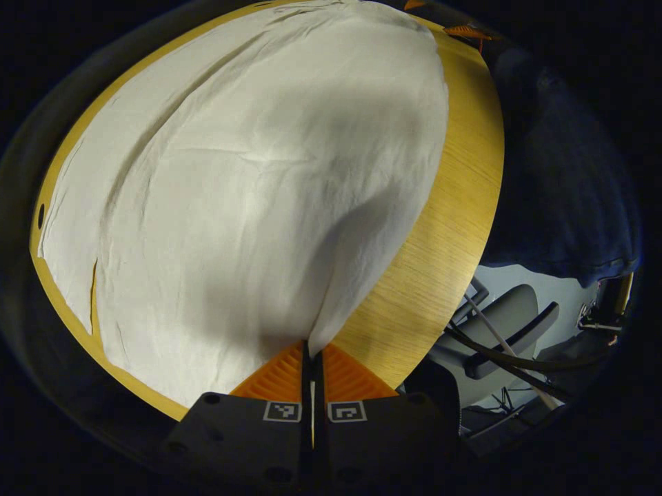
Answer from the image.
How far away from the viewer does the yellow wood-grain table at (x=450, y=227) sit? 12.3cm
Camera-to-spot at (x=285, y=292) range? 12.1cm
Distance of the spot at (x=297, y=205) from the lens? 11.7cm
Work out how far the spot at (x=473, y=206) is from the camera's viewpoint. 12.3cm
At what distance from the camera does the spot at (x=270, y=318) appear? 12.1cm
how far is the yellow wood-grain table at (x=450, y=227) from the spot at (x=297, y=205) in real life 9.4cm
For this image, determine the depth of the spot at (x=476, y=127). 11.9cm
